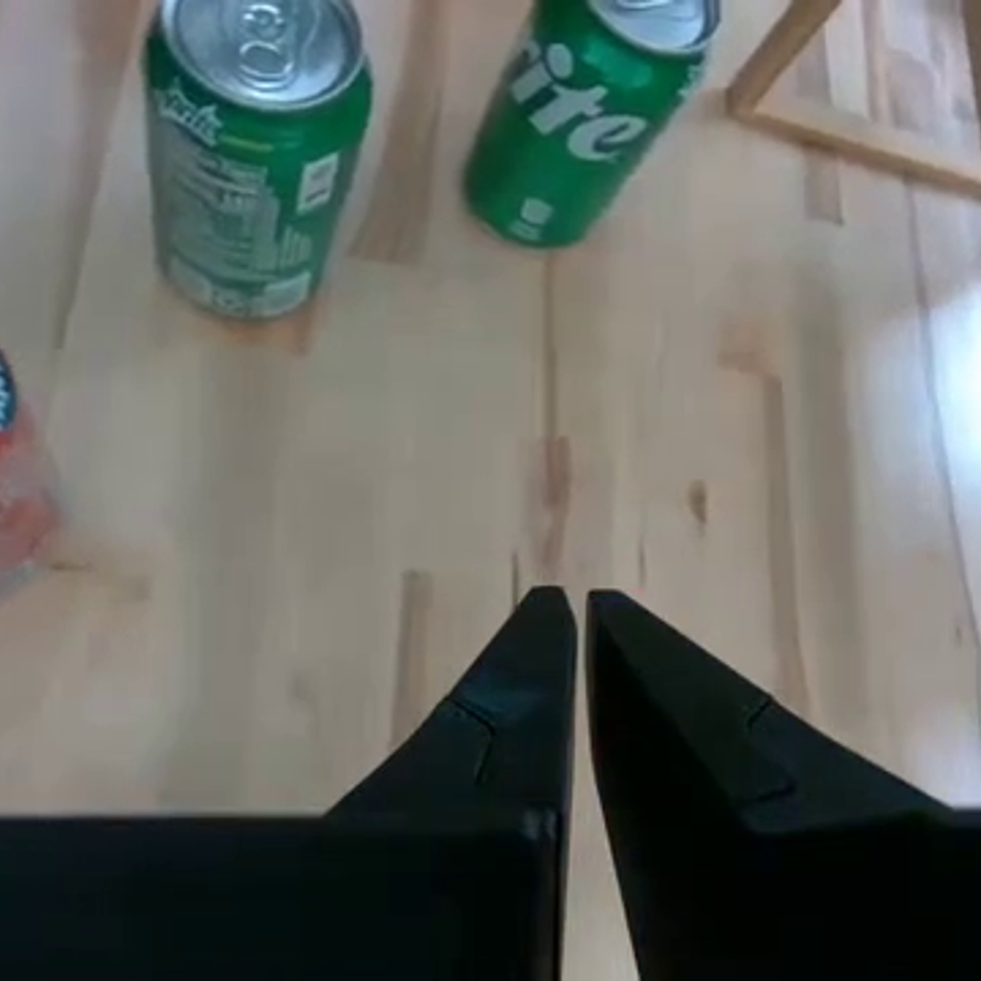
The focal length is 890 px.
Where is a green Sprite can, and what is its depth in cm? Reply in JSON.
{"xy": [254, 64], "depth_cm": 23.7}
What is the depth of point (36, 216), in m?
0.328
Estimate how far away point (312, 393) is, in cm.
34.4
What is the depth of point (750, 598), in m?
0.382
